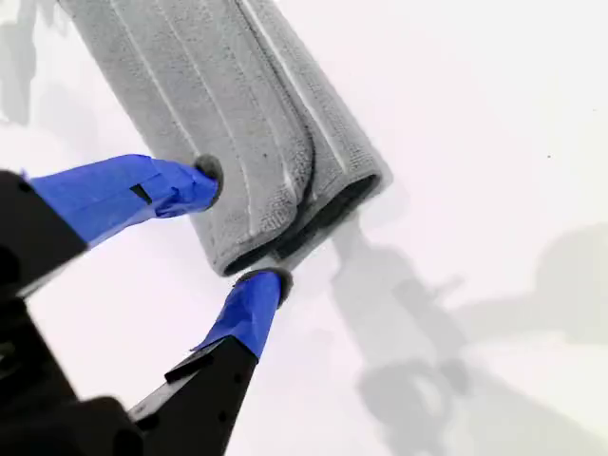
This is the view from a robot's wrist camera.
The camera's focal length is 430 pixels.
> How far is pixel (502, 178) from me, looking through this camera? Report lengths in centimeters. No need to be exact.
15 centimeters
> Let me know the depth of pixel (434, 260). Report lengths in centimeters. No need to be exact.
17 centimeters
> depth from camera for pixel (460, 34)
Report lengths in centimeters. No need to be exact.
16 centimeters
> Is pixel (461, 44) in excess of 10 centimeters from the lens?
Yep
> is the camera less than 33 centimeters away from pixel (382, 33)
Yep
